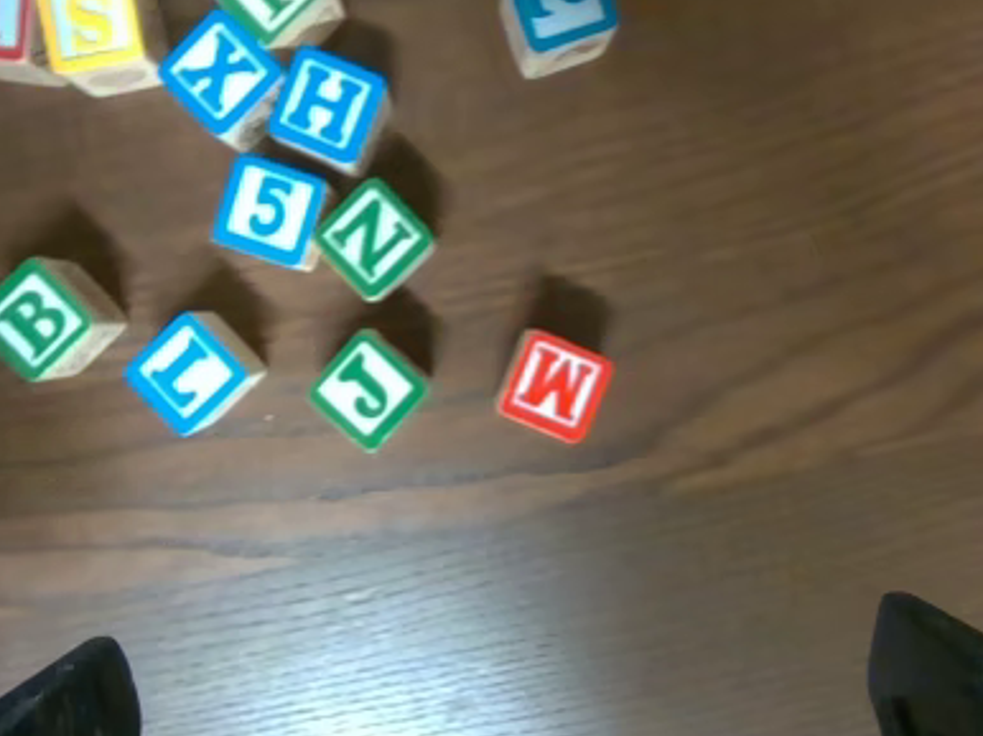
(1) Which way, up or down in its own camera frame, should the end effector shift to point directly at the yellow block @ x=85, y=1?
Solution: up
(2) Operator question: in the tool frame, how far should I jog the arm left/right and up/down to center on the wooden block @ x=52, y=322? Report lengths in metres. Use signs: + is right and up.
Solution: -0.140, -0.023
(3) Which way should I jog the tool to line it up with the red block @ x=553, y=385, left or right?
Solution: right
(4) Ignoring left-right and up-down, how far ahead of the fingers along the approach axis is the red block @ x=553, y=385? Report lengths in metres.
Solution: 0.178
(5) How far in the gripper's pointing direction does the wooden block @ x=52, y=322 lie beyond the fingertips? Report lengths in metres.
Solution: 0.181
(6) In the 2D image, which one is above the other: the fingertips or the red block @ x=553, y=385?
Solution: the red block @ x=553, y=385
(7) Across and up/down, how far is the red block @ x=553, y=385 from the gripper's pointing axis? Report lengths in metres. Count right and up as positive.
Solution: 0.025, -0.044
